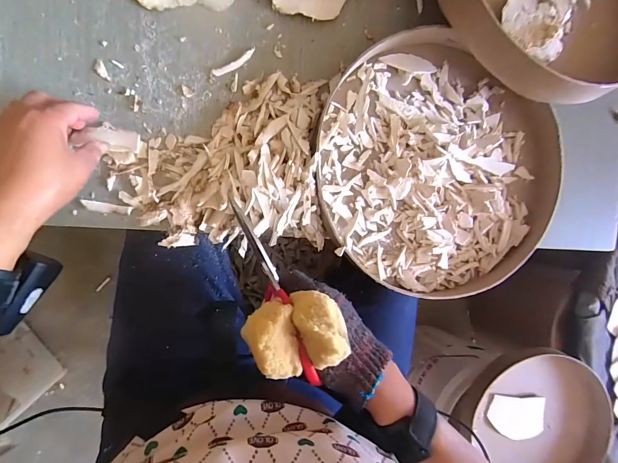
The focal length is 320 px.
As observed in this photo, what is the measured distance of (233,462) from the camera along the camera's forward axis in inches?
7.71

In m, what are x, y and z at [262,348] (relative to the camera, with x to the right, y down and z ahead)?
(-0.035, 0.089, 0.247)

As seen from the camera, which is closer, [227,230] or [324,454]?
[324,454]

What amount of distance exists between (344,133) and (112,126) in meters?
0.256

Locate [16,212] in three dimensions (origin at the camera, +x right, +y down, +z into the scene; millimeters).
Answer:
(-218, -14, 242)

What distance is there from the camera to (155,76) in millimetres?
356

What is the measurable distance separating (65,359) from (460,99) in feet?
3.530

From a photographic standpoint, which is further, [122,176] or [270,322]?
[122,176]

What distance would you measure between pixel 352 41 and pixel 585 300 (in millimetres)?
685

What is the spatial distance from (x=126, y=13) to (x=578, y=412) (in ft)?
3.211

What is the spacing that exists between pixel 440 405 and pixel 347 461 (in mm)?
531

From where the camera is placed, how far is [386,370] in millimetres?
289

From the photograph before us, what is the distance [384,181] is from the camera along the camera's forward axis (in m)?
0.382

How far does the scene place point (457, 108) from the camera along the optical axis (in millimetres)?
401

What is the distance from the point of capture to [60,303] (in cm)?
86.5

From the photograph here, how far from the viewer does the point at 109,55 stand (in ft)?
1.138

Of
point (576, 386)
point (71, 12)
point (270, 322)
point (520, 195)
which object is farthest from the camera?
point (576, 386)

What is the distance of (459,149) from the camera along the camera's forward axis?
0.387 metres

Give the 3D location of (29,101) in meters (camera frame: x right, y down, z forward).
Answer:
(-0.248, -0.115, 0.288)

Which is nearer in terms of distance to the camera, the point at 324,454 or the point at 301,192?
the point at 324,454

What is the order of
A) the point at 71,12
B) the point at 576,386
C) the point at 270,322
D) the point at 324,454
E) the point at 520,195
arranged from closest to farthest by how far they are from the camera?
the point at 324,454, the point at 270,322, the point at 71,12, the point at 520,195, the point at 576,386

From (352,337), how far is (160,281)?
24.2 cm

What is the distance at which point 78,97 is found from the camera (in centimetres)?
34.4
